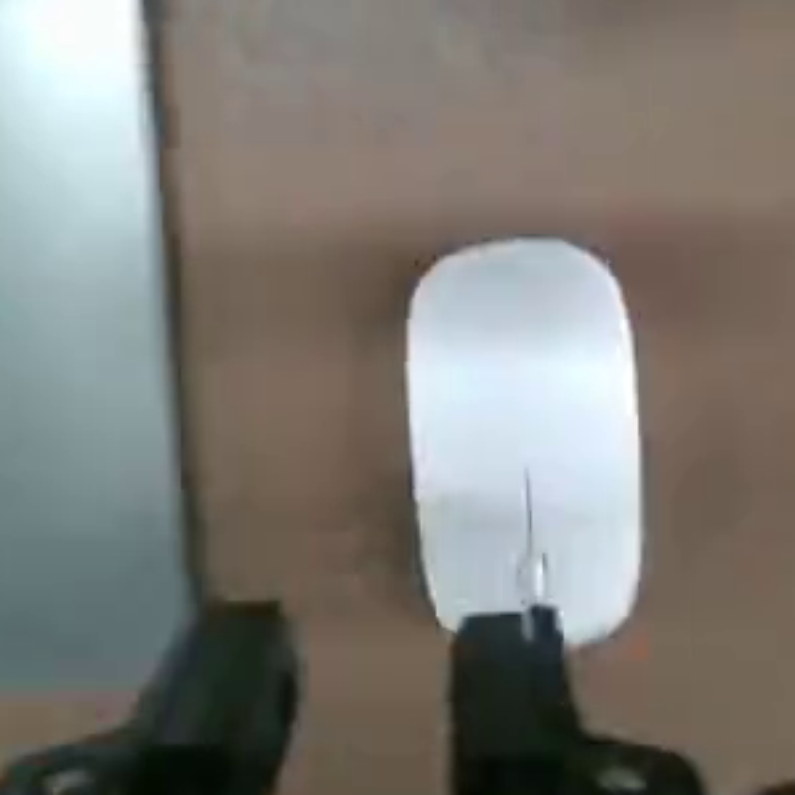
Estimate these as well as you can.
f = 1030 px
Could you estimate how far the white mouse at pixel (x=522, y=360) is from the camera? Tell me briefly.
=> Close to 0.259 meters.
How big is the white mouse at pixel (x=522, y=360) along its longest side? Tell me briefly.
=> It's about 0.094 meters long.
How wide does the white mouse at pixel (x=522, y=360) measure? Tell me briefly.
=> Close to 0.057 meters.
